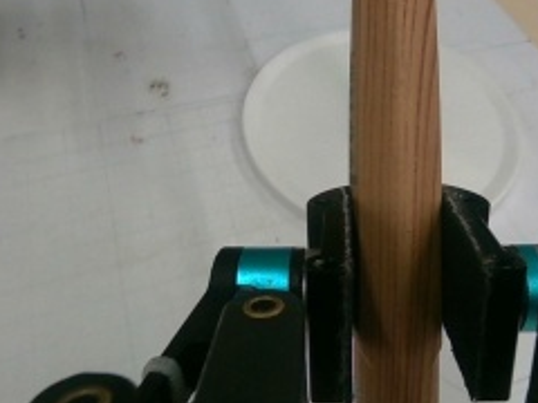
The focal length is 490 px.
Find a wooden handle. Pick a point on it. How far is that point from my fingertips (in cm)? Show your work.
Where the fingertips would meet: at (381, 238), depth ~ 11.2 cm
Wooden handle: at (393, 77), depth ~ 8.8 cm
Ahead = object depth - fingertip depth = 8.8 - 11.2 = -2.4 cm
Right of the fingertips ~ 0.0 cm
Down from the fingertips ~ -3.0 cm
Distance = sqrt(ahead**2 + right**2 + down**2) = sqrt((-2.4)**2 + 0.0**2 + (-3.0)**2) = 3.8 cm
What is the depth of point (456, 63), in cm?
40.8
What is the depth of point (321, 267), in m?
0.08
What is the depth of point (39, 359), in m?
0.25
